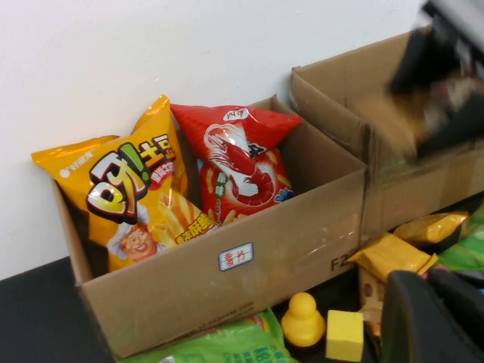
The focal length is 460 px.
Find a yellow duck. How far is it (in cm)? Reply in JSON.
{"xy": [302, 321], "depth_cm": 50.5}
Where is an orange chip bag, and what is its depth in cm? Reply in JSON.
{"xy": [132, 200], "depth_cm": 50.9}
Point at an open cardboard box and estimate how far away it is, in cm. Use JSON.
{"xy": [228, 265], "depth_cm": 46.0}
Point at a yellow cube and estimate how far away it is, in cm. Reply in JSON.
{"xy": [345, 334], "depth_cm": 47.7}
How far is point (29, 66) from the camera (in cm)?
50.0
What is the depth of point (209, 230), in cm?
51.2
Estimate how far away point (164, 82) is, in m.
0.58
